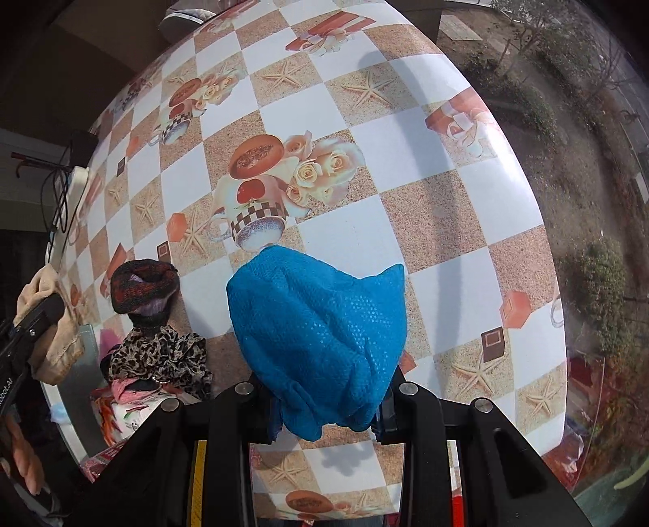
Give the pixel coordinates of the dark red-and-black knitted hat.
(144, 286)
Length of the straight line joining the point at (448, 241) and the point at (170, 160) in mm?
Approximately 288 millimeters.
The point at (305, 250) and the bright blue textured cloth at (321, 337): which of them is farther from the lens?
The point at (305, 250).
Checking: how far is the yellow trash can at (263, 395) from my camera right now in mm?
I can't spot any yellow trash can.
